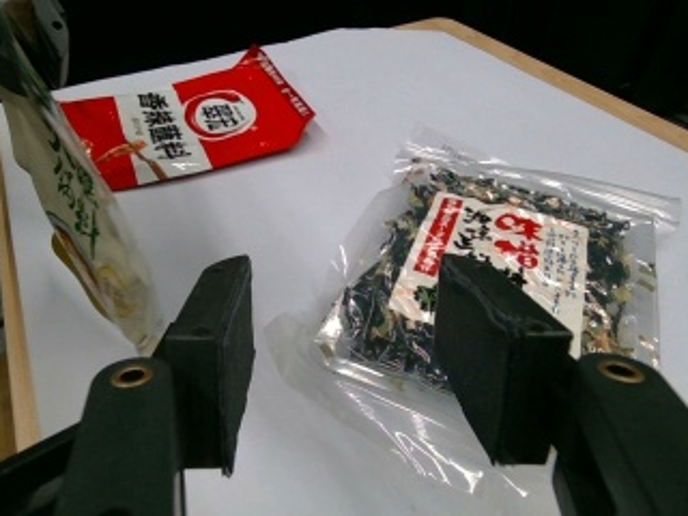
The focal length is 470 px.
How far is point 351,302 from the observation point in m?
0.260

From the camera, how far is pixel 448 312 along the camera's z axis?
3.79 inches

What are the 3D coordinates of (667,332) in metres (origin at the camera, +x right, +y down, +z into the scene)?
(0.181, 0.042, 0.278)

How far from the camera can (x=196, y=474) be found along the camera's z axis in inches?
8.22

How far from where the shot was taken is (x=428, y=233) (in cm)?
29.9

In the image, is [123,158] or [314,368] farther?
[123,158]

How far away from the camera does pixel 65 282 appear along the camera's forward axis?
0.928 feet

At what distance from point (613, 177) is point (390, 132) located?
0.589 ft

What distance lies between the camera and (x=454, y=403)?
0.764 feet

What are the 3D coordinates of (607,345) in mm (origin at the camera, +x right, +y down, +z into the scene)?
(136, 45, 254)

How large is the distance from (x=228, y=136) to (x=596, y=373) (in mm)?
370

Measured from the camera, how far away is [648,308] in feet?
0.897

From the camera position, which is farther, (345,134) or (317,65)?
(317,65)

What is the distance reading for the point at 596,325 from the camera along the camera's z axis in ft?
0.858

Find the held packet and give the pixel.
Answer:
(82,226)

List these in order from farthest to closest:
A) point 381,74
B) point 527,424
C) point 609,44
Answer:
point 609,44, point 381,74, point 527,424

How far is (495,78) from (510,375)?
19.14 inches

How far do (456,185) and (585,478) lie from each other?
0.974 feet
